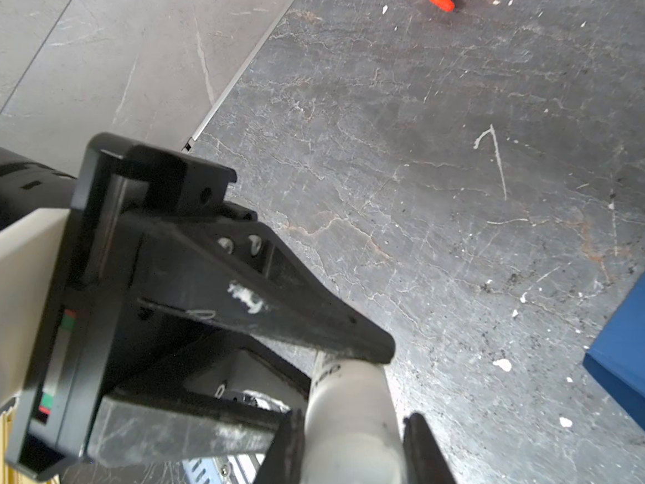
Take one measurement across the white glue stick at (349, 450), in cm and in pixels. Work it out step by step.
Physical span ≈ 2.0 cm
Edges: (305, 446), (403, 455)
Span in the image = sqrt((403 - 305)^2 + (455 - 446)^2) = 98 px
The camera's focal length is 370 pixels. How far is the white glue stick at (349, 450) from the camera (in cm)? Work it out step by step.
Distance from the camera = focal length * physical span / span in the image = 370 * 2.0 / 98 = 7.6 cm
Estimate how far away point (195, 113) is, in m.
0.62
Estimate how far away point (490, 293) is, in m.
0.31
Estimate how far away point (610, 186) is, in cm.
28.9
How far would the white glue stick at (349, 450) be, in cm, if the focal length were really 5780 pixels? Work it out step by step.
Distance from the camera = focal length * physical span / span in the image = 5780 * 2.0 / 98 = 118.0 cm
